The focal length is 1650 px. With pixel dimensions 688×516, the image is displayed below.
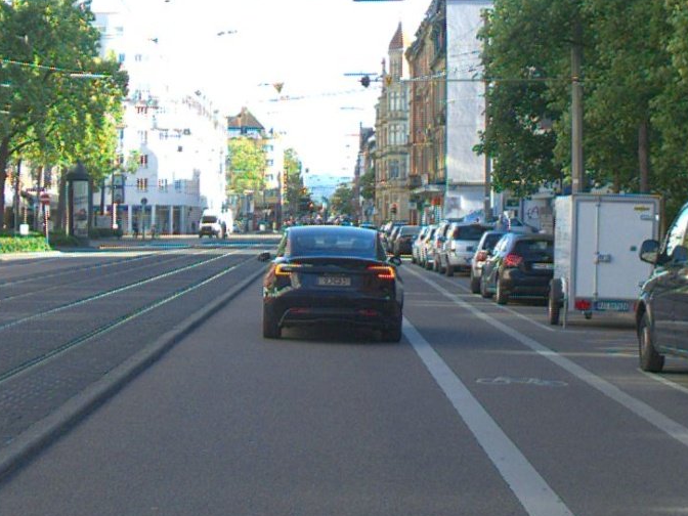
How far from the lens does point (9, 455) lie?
404 inches

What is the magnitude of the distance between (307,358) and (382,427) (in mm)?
6587

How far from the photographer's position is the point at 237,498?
31.0 feet

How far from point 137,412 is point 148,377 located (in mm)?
3040

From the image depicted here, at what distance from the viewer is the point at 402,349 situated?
2111cm

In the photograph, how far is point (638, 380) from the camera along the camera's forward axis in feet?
57.8

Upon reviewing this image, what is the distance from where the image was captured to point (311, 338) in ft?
74.7

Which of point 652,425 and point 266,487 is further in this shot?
point 652,425

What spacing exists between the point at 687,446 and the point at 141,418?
421cm

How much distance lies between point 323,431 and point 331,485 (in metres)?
2.67

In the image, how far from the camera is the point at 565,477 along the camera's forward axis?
1054cm

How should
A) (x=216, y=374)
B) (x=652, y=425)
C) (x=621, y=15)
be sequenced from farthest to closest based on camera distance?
(x=621, y=15) → (x=216, y=374) → (x=652, y=425)

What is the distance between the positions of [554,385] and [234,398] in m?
3.76

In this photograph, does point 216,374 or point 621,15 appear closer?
point 216,374

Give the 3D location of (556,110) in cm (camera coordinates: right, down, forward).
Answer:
(738, -493, 5791)

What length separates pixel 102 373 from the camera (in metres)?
16.1

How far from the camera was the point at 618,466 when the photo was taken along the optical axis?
36.4 feet

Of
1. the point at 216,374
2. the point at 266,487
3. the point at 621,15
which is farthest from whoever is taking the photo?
the point at 621,15

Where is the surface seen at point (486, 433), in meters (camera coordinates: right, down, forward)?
(1.07, 1.26, 12.60)

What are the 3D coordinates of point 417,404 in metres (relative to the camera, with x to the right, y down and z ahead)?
(0.63, 1.22, 14.57)

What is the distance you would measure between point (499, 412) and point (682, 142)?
77.9ft

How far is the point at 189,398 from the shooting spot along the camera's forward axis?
14571mm
